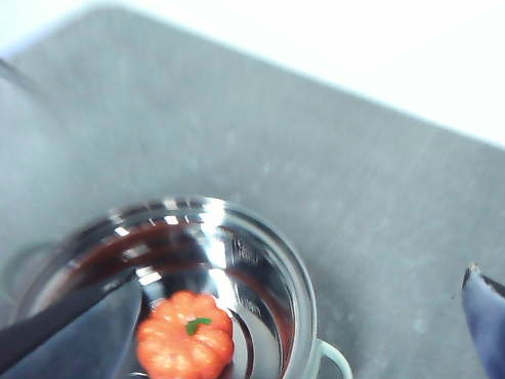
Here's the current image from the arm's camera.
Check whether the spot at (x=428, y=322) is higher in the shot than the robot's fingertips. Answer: No
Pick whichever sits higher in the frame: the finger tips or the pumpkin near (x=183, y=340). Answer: The finger tips
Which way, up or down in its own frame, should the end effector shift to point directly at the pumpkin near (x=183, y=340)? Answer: Down
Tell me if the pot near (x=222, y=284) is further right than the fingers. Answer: No
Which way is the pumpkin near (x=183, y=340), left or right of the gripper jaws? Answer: Left
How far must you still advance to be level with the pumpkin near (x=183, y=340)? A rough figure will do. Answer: 19 cm
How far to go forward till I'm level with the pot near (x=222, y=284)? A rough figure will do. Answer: 29 cm
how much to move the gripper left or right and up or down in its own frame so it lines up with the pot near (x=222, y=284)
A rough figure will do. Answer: Left 8 cm; down 19 cm
